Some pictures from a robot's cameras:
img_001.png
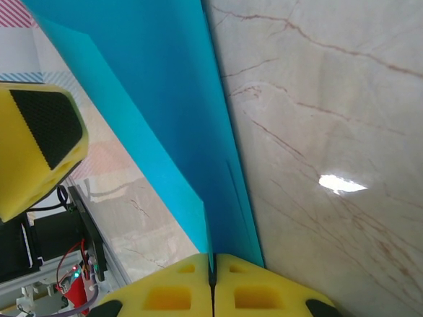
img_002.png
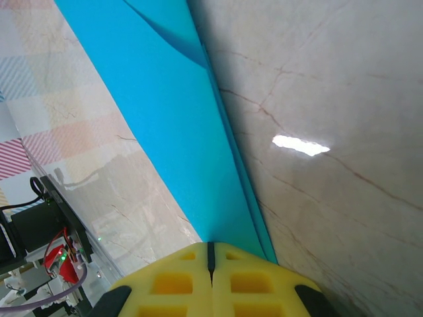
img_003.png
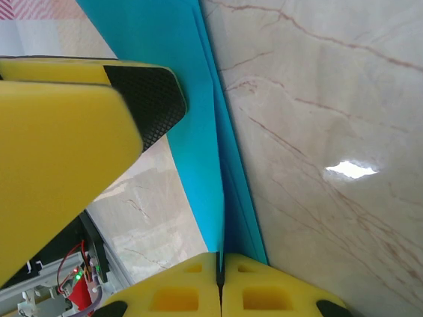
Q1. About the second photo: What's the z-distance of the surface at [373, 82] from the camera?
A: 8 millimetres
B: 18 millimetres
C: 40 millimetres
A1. C

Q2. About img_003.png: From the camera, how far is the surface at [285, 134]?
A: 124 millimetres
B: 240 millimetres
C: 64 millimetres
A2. C

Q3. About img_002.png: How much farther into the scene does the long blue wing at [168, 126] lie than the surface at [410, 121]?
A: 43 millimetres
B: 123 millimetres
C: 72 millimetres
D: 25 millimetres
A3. A

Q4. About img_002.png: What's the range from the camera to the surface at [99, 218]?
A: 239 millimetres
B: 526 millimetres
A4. A

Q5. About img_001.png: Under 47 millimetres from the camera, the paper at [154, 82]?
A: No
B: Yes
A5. A

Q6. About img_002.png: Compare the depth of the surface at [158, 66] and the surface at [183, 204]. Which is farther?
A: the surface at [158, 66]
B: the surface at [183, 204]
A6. B

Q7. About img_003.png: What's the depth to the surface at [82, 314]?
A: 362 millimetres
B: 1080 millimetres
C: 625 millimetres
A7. A

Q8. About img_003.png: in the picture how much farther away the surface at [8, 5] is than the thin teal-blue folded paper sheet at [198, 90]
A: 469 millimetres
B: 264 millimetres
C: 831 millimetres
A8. A

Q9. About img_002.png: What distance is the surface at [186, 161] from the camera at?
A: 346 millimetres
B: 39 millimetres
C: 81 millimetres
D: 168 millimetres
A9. C

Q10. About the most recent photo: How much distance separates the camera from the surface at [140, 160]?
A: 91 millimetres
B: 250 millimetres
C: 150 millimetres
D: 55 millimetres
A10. C

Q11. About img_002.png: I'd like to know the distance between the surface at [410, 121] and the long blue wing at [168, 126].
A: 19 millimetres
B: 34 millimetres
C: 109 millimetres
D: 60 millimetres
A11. D

